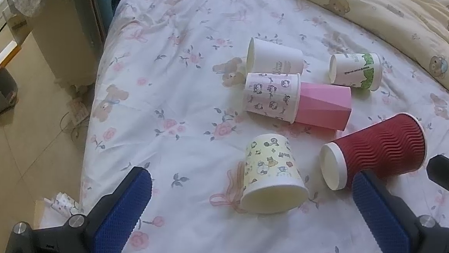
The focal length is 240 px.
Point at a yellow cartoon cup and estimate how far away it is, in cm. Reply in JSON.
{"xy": [273, 175], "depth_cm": 21.9}
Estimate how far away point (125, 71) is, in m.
0.351
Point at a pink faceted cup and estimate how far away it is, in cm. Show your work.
Location: (325, 105)
Edges: (321, 127), (328, 84)
Apparent span = √((328 − 321)² + (127 − 84)²) = 44 px
True span ≈ 6.0 cm
Depth = focal length × true span ÷ apparent span = 240 × 6.0 ÷ 44 = 32.7 cm
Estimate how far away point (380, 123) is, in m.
0.278
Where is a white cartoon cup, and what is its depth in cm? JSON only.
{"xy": [271, 98], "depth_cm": 30.9}
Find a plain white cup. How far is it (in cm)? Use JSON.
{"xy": [275, 57], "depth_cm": 35.2}
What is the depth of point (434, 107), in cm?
38.1
